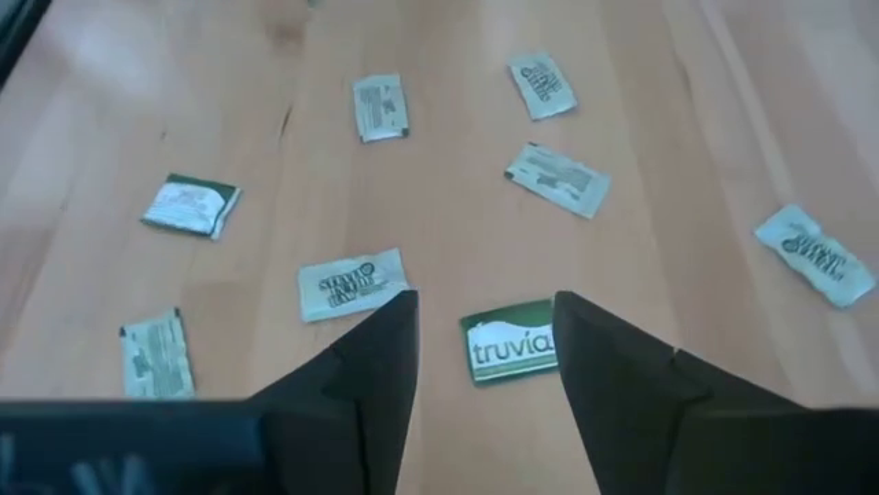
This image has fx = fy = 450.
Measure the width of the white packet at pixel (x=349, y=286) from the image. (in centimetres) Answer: 3.3cm
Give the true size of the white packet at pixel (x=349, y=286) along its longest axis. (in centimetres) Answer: 6.2cm
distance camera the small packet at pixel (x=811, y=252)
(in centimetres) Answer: 25.8cm
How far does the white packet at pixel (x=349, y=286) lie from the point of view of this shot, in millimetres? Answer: 262mm
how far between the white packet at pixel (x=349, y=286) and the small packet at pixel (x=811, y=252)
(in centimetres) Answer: 27.0cm
